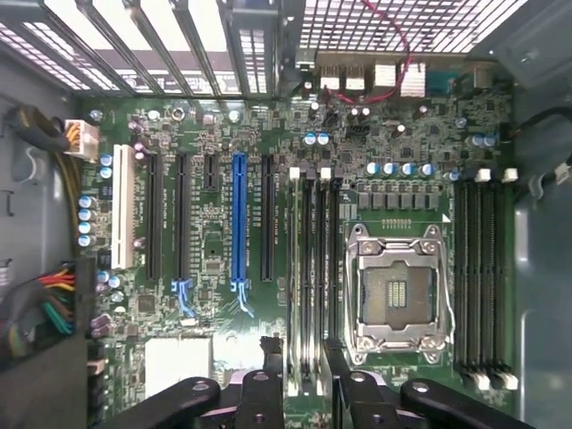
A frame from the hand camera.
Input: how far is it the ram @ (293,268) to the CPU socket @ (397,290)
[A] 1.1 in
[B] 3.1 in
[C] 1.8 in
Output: B
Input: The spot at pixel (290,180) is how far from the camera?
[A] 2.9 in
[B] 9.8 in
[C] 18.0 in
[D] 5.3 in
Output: B
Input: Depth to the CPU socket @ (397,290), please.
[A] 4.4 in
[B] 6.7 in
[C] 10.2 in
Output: C
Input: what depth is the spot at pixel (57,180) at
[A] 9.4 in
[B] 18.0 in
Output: A
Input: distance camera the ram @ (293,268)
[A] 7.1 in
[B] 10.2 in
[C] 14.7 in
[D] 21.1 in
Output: B
